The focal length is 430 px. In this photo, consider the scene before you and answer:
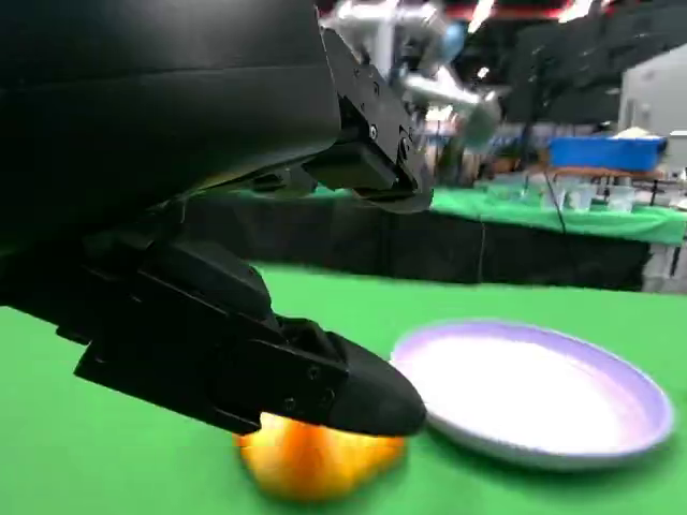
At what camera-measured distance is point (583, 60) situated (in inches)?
83.95

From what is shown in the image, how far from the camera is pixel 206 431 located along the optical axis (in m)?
0.276

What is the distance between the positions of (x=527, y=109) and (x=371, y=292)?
219.3 cm

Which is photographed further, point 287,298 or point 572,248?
point 572,248

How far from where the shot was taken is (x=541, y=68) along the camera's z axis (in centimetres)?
227.5

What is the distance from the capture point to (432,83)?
1.612 meters

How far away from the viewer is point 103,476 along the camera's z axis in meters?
0.235

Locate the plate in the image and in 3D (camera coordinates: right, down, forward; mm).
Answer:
(537, 392), at (148, 105, 331)

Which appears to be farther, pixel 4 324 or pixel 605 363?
pixel 4 324

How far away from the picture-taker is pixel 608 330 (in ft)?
1.543

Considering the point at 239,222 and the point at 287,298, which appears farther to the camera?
the point at 239,222

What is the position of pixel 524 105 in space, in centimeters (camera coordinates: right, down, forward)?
(98.4, -86.7, 236.3)

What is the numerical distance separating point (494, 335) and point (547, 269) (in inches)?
25.36

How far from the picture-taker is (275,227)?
94.1cm

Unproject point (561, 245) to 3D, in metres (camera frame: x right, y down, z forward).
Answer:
(0.481, -0.032, 0.953)

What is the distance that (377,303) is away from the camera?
0.554m

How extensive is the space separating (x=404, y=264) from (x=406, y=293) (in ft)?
1.343

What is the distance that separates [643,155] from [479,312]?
78.4 cm
